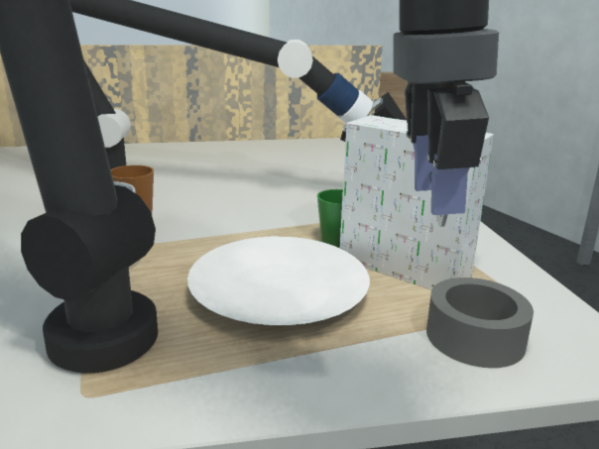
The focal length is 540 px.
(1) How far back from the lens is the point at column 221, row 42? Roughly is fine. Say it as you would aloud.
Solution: Eight hundred thirty-seven millimetres.
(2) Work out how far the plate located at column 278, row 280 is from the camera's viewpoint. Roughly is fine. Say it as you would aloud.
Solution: Seven hundred twenty-three millimetres.
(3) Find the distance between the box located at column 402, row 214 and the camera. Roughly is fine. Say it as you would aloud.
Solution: Seven hundred eight millimetres.
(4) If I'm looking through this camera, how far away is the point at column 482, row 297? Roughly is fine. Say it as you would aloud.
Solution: Six hundred forty-two millimetres.
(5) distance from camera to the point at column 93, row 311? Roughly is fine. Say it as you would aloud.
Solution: Five hundred forty-three millimetres.
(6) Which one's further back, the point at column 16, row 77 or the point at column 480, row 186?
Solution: The point at column 480, row 186.
